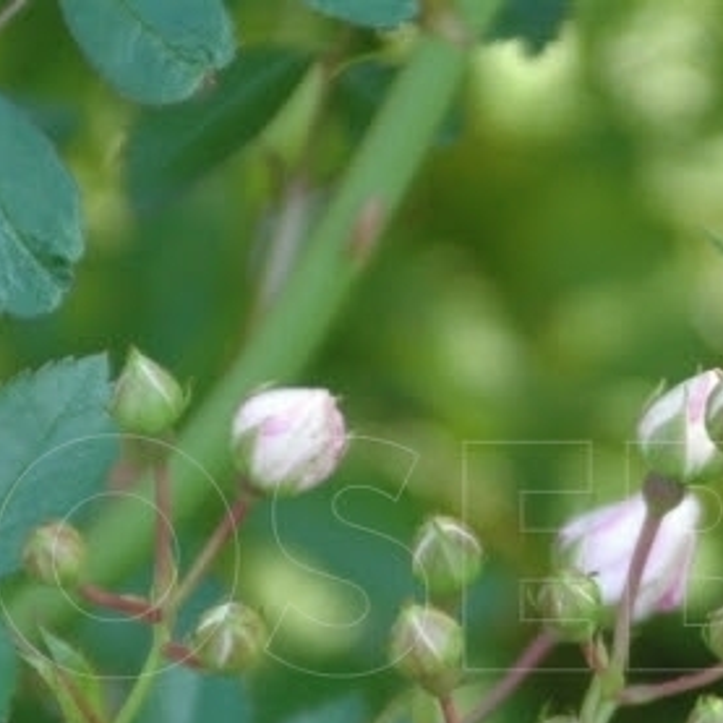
<question>distance from camera to the cluster of rose buds at [627, 596] in inches? A rough figure will do. Answer in JSON.</question>
<answer>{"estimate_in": 16}</answer>
<question>distance from camera to the reddish stem at [632, 585] in inches? A rough figure will do. Answer in JSON.</question>
<answer>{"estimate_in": 16}</answer>
<question>distance from camera to the surface at [549, 447] in inches? A rough figure will do. Answer in JSON.</question>
<answer>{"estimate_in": 29}</answer>
<question>distance from camera to the surface at [220, 210] in inches? A rough figure will do. Answer in JSON.</question>
<answer>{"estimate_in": 28}</answer>
